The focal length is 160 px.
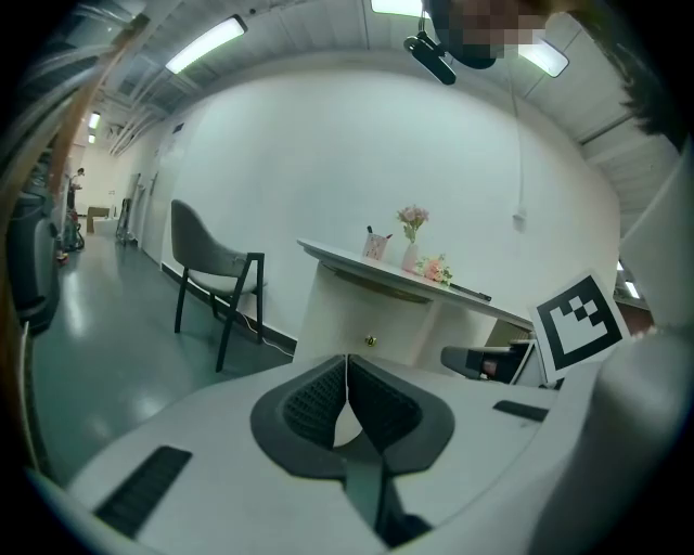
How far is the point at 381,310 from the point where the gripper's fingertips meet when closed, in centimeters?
27.1

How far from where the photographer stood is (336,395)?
0.295 ft

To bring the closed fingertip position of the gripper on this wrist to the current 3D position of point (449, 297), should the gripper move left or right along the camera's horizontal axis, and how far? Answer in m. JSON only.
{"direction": "right", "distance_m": 0.211}

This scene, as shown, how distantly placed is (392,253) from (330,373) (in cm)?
86.9

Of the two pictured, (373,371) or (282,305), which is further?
(282,305)

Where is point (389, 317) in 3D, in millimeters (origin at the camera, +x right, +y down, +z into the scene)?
(105, 101, 373)

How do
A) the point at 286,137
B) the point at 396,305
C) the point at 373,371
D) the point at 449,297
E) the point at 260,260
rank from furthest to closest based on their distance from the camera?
the point at 286,137, the point at 260,260, the point at 396,305, the point at 449,297, the point at 373,371

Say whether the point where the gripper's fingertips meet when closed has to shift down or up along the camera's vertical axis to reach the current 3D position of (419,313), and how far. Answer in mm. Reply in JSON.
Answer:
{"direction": "down", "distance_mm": 49}

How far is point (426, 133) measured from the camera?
77.9cm

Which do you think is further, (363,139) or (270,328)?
(270,328)

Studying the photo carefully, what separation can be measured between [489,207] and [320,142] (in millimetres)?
1144

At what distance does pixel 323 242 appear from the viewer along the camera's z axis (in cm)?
95.3

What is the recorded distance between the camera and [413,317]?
39.3cm

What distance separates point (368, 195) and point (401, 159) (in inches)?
12.20

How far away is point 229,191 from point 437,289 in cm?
149.4

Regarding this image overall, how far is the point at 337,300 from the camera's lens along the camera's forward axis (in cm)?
40.5

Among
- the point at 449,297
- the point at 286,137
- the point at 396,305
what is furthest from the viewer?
the point at 286,137

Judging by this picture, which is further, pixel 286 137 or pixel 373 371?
pixel 286 137

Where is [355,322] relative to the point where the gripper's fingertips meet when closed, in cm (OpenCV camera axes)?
(1.5, 6.2, 27.2)

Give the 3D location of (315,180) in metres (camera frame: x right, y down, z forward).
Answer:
(-0.190, -0.586, 0.928)

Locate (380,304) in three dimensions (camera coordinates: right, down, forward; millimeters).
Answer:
(79, 68, 367)

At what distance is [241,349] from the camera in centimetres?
91.7

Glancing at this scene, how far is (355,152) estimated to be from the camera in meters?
0.869

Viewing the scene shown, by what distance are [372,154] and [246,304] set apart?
1.345 m

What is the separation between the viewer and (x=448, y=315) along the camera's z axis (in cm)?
85.5

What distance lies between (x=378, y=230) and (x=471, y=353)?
83.4cm

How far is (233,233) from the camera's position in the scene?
3.495 feet
